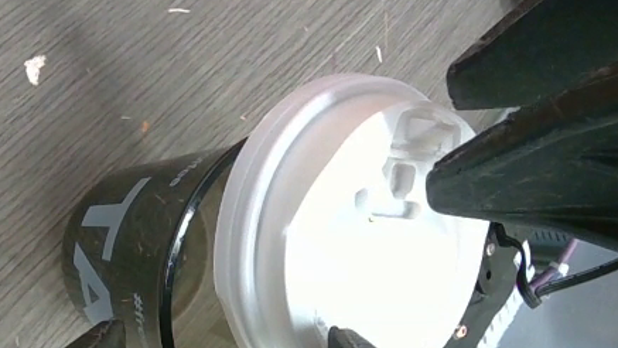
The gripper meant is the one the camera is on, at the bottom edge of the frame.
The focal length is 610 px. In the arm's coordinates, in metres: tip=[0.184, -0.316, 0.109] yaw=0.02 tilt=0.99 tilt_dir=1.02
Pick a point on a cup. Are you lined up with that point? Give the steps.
Cup: pixel (266, 241)
Spot straight below the gripper: (224, 335)
Error right in the picture ≈ 0.001 m
Error up in the picture ≈ 0.024 m
Picture right, in the arm's axes = (cos(yaw), sin(yaw)) = (cos(0.02), sin(0.02)) = (1.000, 0.020)
Picture up, in the arm's axes = (-sin(yaw), cos(yaw)) = (-0.020, 1.000)
Move = error right × picture right + error up × picture up = 0.001 × (1.000, 0.020) + 0.024 × (-0.020, 1.000) = (0.001, 0.024) m
New position = tip + move = (0.184, -0.316) + (0.001, 0.024) = (0.185, -0.292) m
Distance to move = √(0.001² + 0.024²) = 0.024 m
Lined up (within 0.02 m)? 0.024 ≥ 0.02, so no
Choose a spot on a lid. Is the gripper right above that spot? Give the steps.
Lid: pixel (341, 255)
Spot straight below the gripper: (224, 335)
Error right in the picture ≈ 0.020 m
Error up in the picture ≈ 0.020 m
Picture right, in the arm's axes = (cos(yaw), sin(yaw)) = (cos(0.02), sin(0.02)) = (1.000, 0.020)
Picture up, in the arm's axes = (-sin(yaw), cos(yaw)) = (-0.020, 1.000)
Move = error right × picture right + error up × picture up = 0.020 × (1.000, 0.020) + 0.020 × (-0.020, 1.000) = (0.020, 0.020) m
New position = tip + move = (0.184, -0.316) + (0.020, 0.020) = (0.204, -0.296) m
Distance to move = √(0.020² + 0.020²) = 0.028 m
Lined up (within 0.02 m)? 0.028 ≥ 0.02, so no
